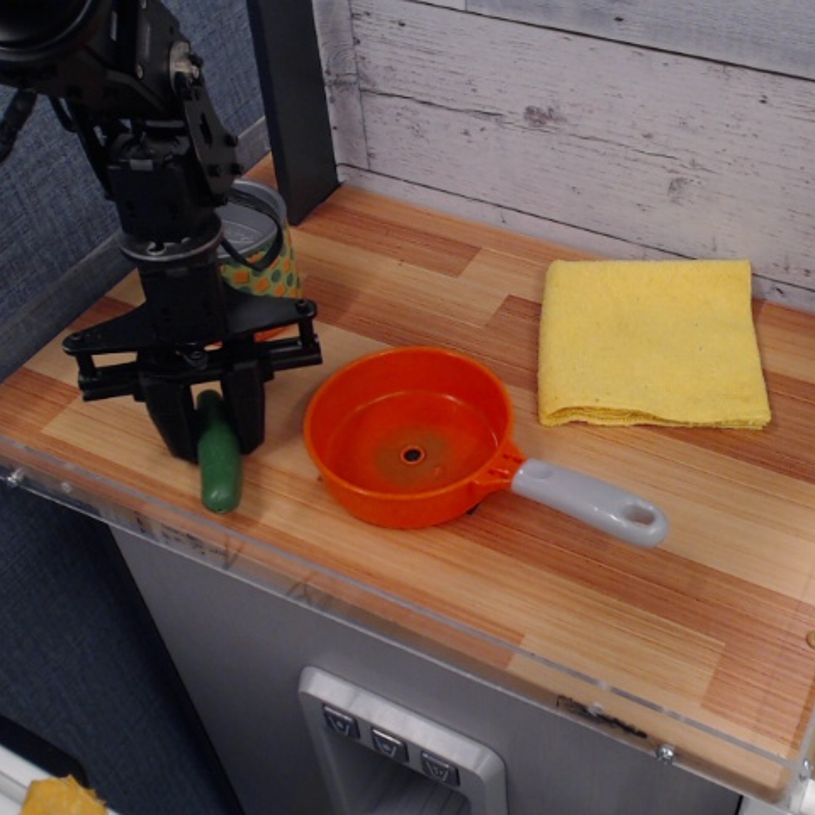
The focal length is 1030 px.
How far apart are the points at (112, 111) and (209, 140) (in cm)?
4.1
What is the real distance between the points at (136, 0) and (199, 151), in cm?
5.9
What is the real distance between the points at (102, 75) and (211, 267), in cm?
10.2
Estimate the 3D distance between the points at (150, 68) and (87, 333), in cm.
13.5
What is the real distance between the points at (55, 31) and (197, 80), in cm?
9.1
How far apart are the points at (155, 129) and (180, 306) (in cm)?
6.9
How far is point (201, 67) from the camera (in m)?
0.371
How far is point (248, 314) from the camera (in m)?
0.439
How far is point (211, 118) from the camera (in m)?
0.384
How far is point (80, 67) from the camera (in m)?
0.310
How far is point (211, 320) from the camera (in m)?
0.422
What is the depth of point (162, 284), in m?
0.406
